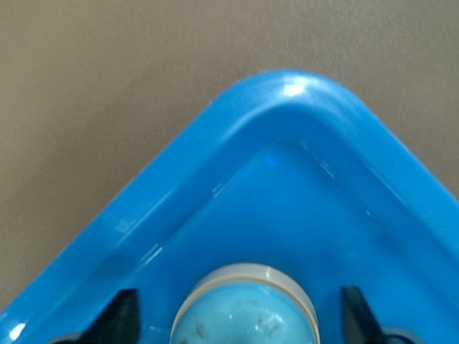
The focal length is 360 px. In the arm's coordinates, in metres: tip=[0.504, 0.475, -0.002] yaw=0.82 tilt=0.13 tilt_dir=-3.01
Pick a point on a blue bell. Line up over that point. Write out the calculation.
Blue bell: pixel (243, 332)
Spot straight below the gripper: (239, 295)
Offset right in the picture: about 0.006 m
Offset up in the picture: about 0.000 m
Picture right, in the arm's axes = (cos(yaw), sin(yaw)) = (cos(0.82), sin(0.82)) = (0.682, 0.731)
Picture up, in the arm's axes = (-sin(yaw), cos(yaw)) = (-0.731, 0.682)
Move = offset right * picture right + offset up * picture up = 0.006 * (0.682, 0.731) + 0.000 * (-0.731, 0.682) = (0.004, 0.004) m
Target = tip + move = (0.504, 0.475) + (0.004, 0.004) = (0.508, 0.479) m
Length of the move = sqrt(0.004^2 + 0.004^2) = 0.006 m
Lined up to begin with (within 0.02 m)? 0.006 < 0.02, so yes
